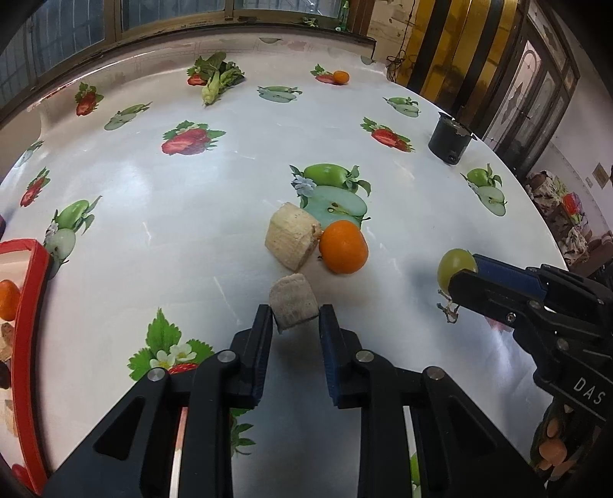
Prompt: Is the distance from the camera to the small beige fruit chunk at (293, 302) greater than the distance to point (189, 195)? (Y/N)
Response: N.

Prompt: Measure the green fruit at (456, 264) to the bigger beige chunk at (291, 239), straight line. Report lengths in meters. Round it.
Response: 0.10

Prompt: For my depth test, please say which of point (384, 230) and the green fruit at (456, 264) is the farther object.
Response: point (384, 230)

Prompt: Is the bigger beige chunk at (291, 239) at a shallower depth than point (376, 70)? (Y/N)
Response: Y.

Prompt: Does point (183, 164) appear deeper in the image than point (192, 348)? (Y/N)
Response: Y.

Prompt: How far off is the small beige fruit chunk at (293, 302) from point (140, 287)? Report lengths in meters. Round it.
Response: 0.10

